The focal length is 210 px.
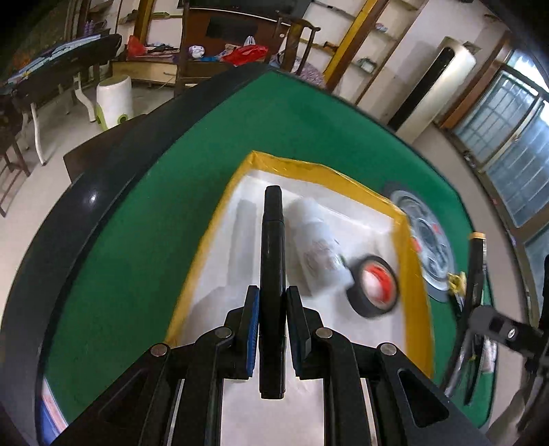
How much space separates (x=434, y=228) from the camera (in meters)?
0.31

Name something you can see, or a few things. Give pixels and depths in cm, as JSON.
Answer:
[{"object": "white bottle", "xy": [317, 247], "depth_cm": 14.6}, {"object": "green felt table", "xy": [144, 219], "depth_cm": 14.2}, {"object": "white foam tray", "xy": [371, 219], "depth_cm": 20.7}, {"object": "black marker", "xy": [272, 274], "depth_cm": 11.7}]

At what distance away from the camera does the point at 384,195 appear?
285mm

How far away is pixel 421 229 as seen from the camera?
28.4cm

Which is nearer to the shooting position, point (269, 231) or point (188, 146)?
point (269, 231)

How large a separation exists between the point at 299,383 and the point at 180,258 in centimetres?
12.1

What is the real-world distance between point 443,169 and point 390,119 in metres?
0.66

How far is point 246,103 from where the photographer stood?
0.29 m

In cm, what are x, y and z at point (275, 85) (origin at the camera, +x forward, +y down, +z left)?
(37.9, -33.4, -0.9)

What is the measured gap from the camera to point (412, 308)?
0.15 m

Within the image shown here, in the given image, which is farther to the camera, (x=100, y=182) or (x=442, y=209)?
(x=442, y=209)

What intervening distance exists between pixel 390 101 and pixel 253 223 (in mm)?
2309

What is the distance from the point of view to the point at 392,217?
8.07 inches

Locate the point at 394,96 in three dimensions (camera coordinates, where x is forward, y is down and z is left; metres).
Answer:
(1.502, -1.410, -1.247)

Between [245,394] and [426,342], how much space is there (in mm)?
145

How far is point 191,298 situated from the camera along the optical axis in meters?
0.11

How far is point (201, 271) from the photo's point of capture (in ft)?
0.41

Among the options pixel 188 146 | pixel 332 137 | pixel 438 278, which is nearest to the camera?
pixel 188 146
